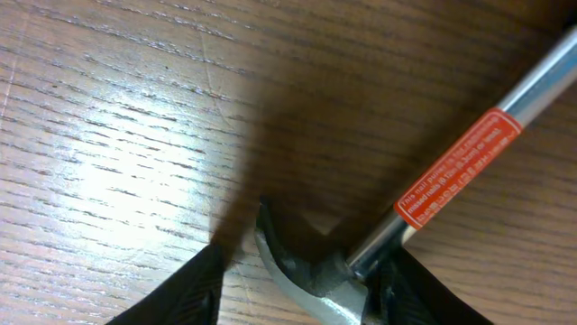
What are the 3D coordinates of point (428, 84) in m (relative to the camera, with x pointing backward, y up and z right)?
(-0.078, 0.021, 0.038)

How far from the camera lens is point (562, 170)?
0.286 ft

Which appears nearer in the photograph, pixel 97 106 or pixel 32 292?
pixel 97 106

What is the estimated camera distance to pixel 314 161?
0.085 metres

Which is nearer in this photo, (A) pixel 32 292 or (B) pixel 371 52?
(B) pixel 371 52

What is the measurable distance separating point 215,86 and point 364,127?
42mm

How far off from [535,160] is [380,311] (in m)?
0.064

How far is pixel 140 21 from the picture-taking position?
0.071 m

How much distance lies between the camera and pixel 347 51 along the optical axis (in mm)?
75

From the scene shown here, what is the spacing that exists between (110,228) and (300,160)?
6.5 centimetres

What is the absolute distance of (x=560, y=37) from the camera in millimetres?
69

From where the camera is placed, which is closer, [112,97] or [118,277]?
[112,97]

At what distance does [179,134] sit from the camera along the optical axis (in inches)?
3.22

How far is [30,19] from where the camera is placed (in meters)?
0.071

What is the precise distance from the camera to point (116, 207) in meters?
0.090

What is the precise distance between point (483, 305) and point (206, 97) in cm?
12.1

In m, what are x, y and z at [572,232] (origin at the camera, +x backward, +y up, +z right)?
(-0.096, -0.023, 0.094)

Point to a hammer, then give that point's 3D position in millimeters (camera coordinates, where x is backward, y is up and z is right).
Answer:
[424, 195], at (-76, -9, 36)
